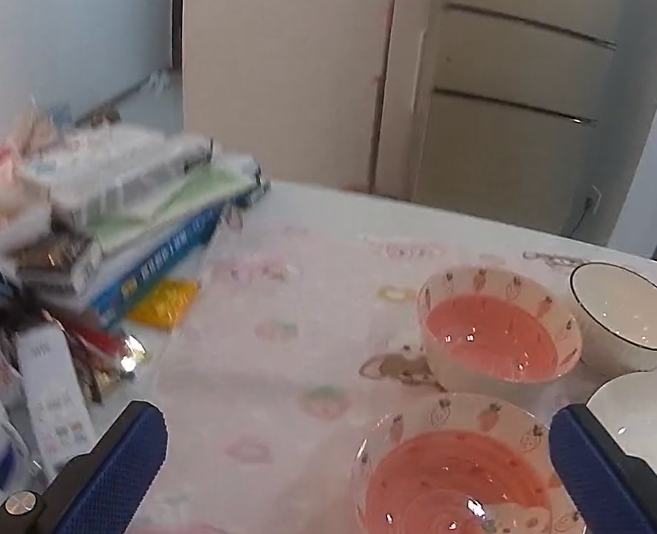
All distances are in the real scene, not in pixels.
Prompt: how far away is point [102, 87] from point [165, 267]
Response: ~3187 millimetres

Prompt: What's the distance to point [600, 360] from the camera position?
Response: Around 305 millimetres.

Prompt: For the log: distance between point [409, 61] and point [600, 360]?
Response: Close to 1273 millimetres.

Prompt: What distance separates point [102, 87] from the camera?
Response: Roughly 2872 millimetres.

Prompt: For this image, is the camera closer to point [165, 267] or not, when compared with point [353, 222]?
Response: yep

